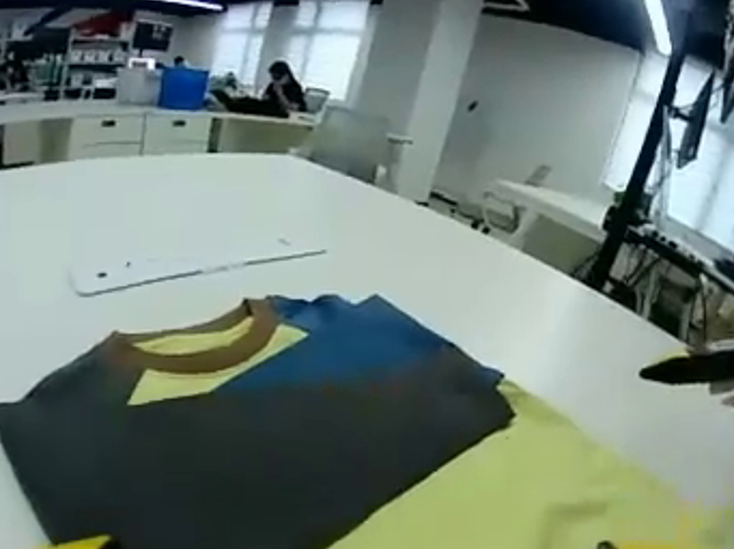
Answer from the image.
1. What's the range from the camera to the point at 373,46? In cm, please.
416.7 cm.
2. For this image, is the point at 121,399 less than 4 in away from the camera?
No.
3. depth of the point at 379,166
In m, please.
2.887 m.
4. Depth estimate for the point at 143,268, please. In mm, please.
395 mm.
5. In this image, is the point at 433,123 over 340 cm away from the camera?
Yes.
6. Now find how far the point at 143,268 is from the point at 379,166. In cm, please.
260.2 cm.
